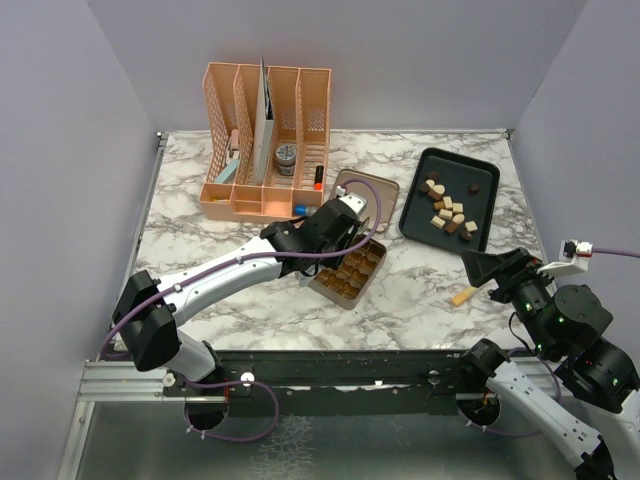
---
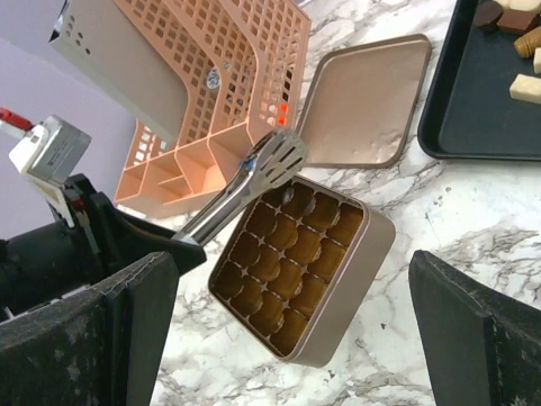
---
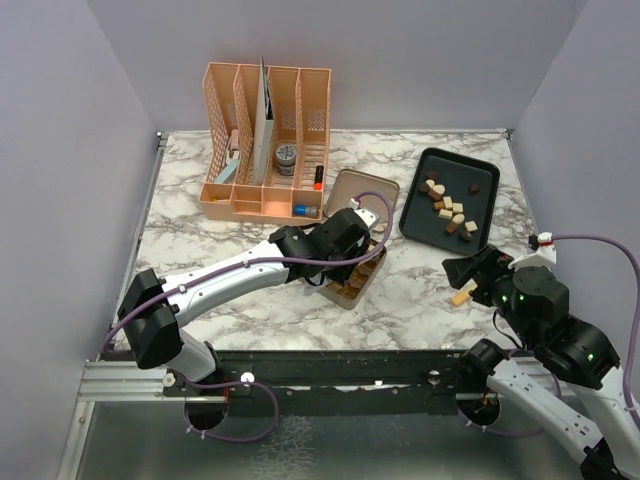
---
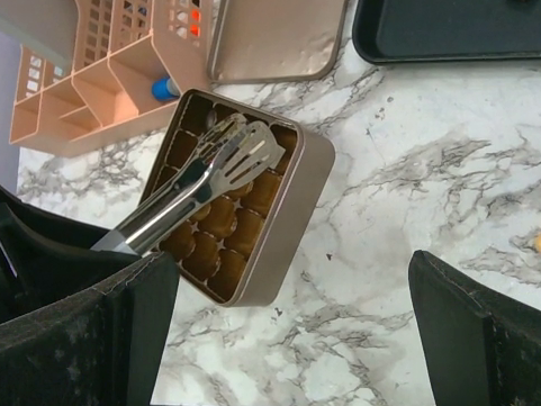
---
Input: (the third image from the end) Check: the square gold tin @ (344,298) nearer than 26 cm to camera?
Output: no
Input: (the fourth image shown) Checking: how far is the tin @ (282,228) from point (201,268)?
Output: 9.9 cm
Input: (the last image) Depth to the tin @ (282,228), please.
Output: 41.0 cm
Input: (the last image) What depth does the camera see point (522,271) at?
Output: 30.9 cm
